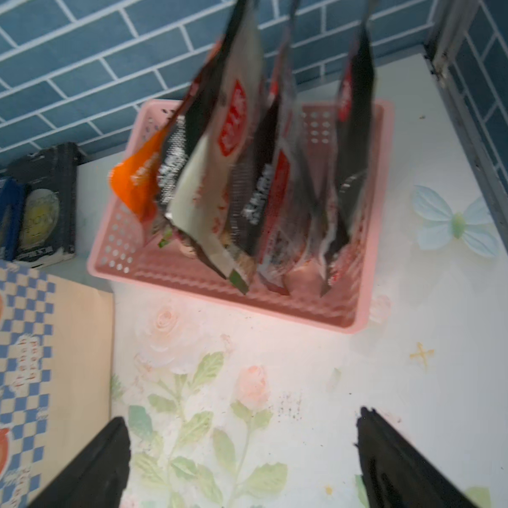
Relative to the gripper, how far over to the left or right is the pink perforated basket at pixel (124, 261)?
Left: 16.8 cm
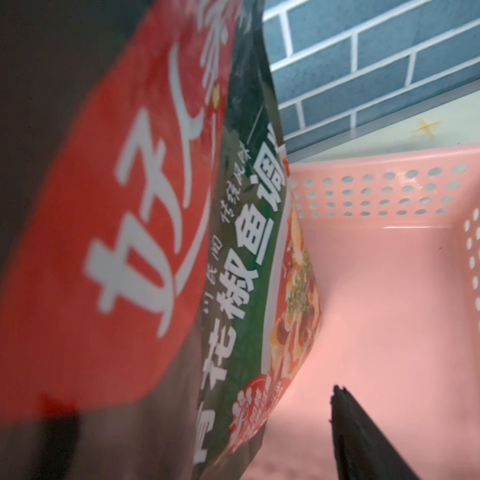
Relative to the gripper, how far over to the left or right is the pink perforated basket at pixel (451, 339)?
Right: 14.7 cm
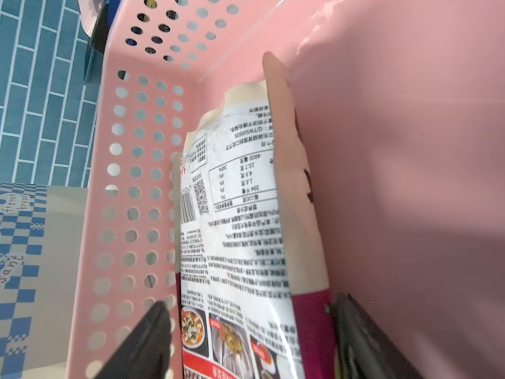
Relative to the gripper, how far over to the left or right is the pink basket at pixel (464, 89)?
Right: 7.0 cm
